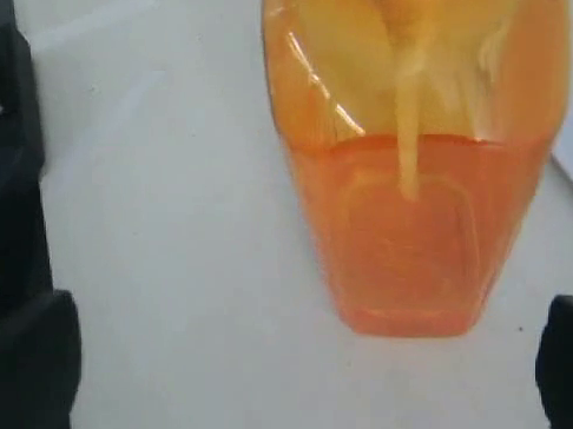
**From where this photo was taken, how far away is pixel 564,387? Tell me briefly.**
108 mm from the camera.

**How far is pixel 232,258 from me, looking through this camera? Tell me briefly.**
About 333 mm from the camera.

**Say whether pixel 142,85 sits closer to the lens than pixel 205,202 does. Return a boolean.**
False

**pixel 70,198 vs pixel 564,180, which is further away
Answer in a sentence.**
That's pixel 70,198.

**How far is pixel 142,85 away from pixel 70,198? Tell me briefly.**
About 94 mm apart.

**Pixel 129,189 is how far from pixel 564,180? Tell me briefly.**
Approximately 258 mm.

